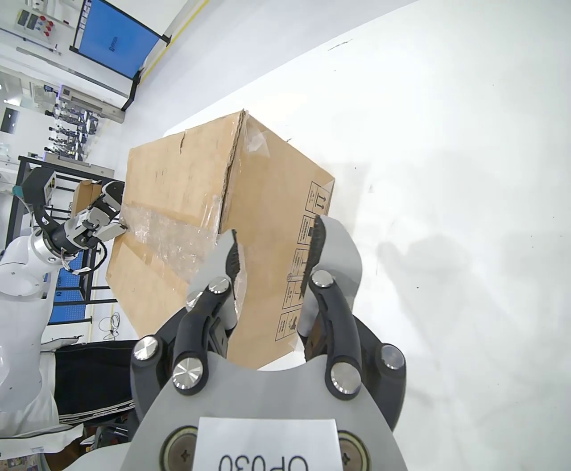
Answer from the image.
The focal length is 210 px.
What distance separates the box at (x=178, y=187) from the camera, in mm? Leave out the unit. 223
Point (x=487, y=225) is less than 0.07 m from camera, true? No
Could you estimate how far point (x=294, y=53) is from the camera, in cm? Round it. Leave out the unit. 128
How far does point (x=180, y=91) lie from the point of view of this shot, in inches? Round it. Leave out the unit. 97
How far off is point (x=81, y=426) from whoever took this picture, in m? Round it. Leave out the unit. 0.60
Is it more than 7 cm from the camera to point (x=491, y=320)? Yes
